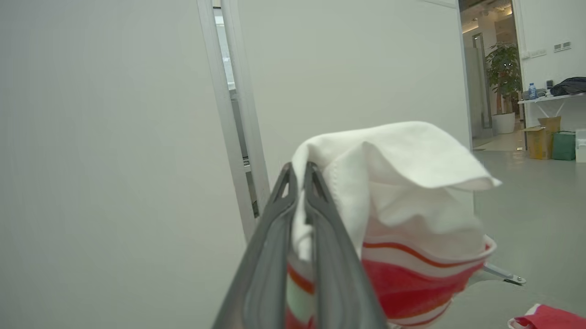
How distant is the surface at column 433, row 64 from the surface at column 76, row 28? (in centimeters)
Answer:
95.1 cm
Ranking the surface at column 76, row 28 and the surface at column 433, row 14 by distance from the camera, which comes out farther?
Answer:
The surface at column 433, row 14
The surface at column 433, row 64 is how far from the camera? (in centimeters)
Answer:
76.0 cm
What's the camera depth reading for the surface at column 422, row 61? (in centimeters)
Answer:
74.8 cm
